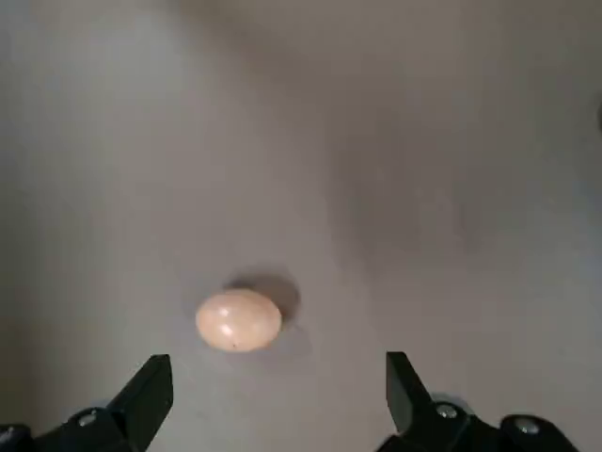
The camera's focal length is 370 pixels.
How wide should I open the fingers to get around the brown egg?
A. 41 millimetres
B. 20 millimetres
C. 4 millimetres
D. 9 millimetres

A. 41 millimetres

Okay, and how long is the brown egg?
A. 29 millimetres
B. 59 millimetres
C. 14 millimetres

B. 59 millimetres

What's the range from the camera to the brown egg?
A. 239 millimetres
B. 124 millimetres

A. 239 millimetres

